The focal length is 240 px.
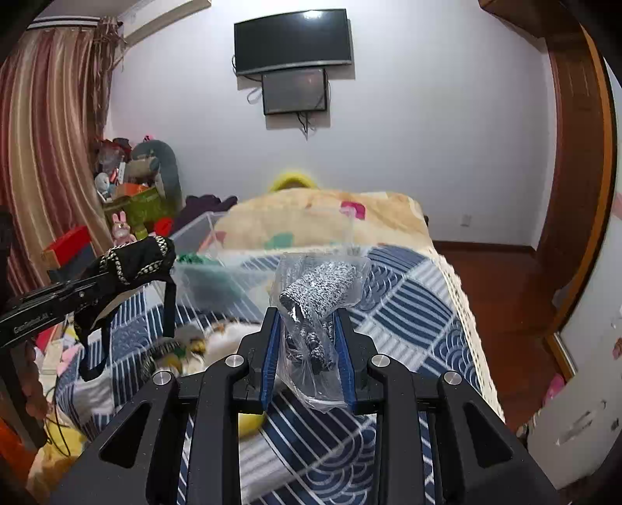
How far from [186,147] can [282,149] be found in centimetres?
75.4

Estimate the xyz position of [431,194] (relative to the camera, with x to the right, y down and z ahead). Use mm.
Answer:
(886, -443, 1462)

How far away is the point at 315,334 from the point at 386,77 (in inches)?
63.81

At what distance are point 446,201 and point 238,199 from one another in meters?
1.510

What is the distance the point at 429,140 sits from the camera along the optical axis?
128.0cm

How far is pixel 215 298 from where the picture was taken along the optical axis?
26.4 centimetres

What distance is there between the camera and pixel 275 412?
16.8cm

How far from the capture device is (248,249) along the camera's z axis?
1.354 ft

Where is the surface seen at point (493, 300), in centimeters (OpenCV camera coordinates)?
(119.8, 27.3, 115.4)

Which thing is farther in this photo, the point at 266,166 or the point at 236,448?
the point at 266,166

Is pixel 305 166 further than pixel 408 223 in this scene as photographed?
Yes

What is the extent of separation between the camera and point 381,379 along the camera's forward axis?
0.070 m

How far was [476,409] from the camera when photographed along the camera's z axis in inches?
1.86

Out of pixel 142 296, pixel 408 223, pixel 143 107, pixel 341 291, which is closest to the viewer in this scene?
pixel 341 291

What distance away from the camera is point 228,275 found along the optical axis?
231mm

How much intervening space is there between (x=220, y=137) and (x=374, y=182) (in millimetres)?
1106

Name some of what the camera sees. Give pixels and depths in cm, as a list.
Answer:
- blue patterned cover (408, 311): 23.0 cm

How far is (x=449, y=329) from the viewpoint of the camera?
197 millimetres
